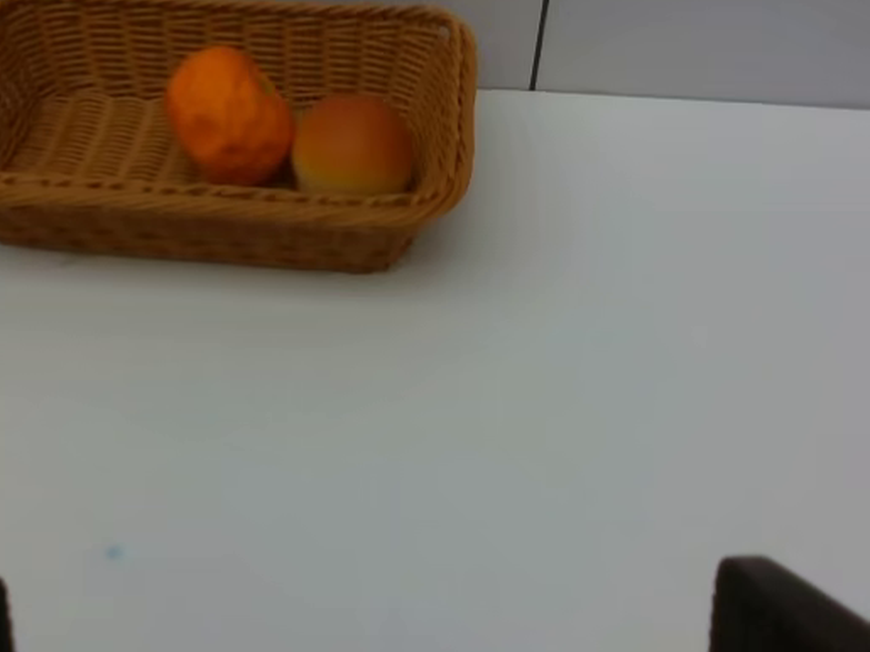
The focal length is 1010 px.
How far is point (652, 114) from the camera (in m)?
0.593
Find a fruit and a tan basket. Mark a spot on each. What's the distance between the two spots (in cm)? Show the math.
Fruit: at (230, 117), depth: about 50.0 cm
Tan basket: at (34, 129), depth: about 58.0 cm
Difference across the image: about 11.9 cm
Depth difference = 58.0 - 50.0 = 8.0 cm
Total distance = sqrt(difference across the image^2 + depth difference^2) = sqrt(11.9^2 + 8.0^2) = 14.3 cm
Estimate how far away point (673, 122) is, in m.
0.586
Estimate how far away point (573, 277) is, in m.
0.496
